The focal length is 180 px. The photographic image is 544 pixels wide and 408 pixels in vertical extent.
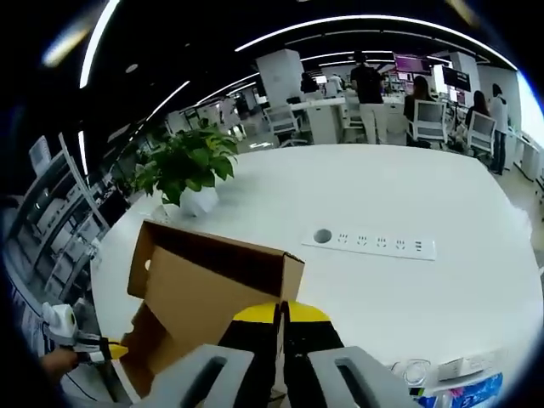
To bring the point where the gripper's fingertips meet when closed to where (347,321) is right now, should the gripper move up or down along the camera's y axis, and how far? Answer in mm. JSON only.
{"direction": "down", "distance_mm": 108}

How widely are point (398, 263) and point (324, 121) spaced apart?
290.2 cm

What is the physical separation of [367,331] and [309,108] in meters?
3.052

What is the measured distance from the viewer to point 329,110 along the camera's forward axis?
8.023 ft

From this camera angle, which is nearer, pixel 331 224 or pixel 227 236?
pixel 331 224

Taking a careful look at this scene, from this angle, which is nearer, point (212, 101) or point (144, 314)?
point (144, 314)

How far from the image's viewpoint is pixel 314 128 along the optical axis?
8.982 ft

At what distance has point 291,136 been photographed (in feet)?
10.062

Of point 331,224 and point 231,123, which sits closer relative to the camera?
point 331,224

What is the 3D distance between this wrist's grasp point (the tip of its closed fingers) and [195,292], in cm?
13.1

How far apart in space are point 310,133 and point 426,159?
9.329 ft

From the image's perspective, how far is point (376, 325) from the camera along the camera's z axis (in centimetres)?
21.2

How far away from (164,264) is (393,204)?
50.7cm

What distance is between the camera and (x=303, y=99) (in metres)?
4.243

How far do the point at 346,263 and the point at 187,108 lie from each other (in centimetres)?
646.6

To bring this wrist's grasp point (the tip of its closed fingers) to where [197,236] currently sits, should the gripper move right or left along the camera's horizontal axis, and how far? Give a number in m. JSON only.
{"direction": "left", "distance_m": 0.095}

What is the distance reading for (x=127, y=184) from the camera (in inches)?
138.00

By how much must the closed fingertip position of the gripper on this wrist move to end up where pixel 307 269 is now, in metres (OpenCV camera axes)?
(0.041, 0.045, 0.207)

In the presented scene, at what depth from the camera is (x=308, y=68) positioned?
418.5 centimetres

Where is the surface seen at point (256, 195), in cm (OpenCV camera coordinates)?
(-8.1, -7.6, 60.8)

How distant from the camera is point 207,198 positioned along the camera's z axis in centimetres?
61.0

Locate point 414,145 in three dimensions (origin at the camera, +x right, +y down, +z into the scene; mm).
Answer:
(1654, -892, 1626)

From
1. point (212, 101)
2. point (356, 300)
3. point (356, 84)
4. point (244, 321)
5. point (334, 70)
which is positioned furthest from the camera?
point (212, 101)

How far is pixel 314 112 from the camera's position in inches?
100.15

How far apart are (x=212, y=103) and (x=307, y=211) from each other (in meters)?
6.100

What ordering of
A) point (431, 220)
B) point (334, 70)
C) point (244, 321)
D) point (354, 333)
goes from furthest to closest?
1. point (334, 70)
2. point (431, 220)
3. point (354, 333)
4. point (244, 321)

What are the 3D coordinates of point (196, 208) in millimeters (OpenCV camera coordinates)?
(-297, -34, 595)
